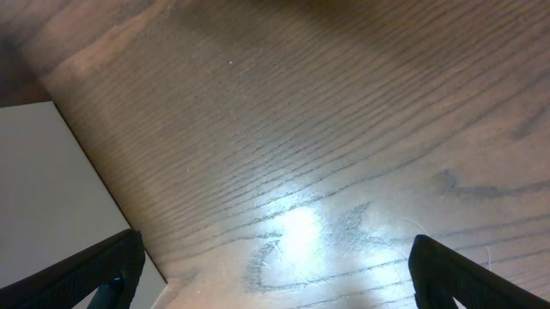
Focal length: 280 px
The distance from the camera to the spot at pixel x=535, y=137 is 0.173 meters.
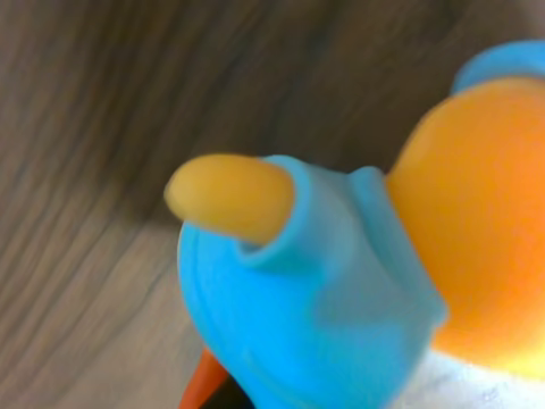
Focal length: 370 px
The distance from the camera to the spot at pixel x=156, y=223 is 0.113 meters.
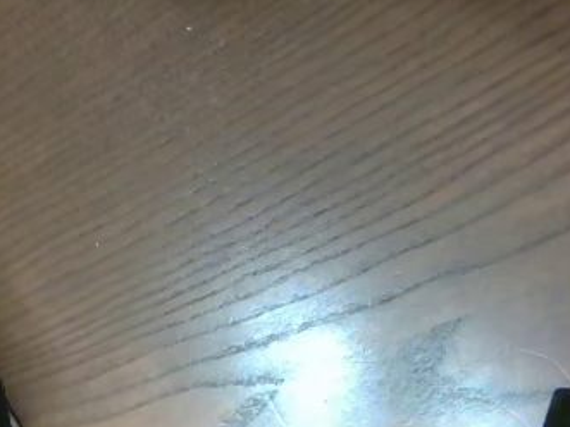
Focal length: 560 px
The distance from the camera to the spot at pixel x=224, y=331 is 0.218 meters.
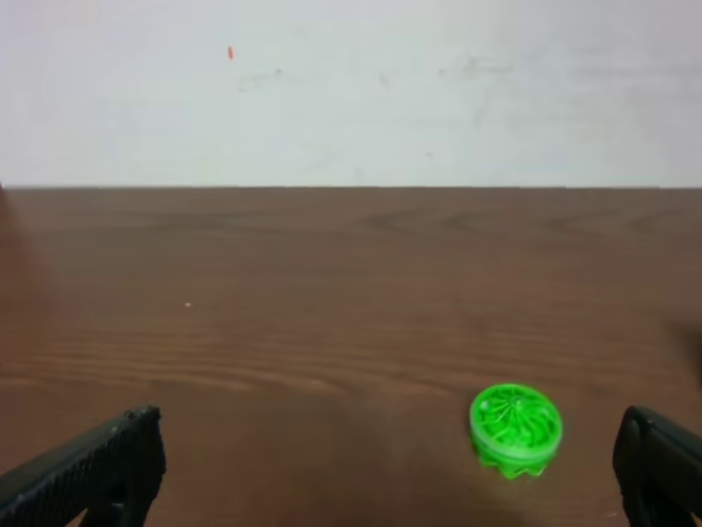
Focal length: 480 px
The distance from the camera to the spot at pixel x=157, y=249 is 0.504 meters.
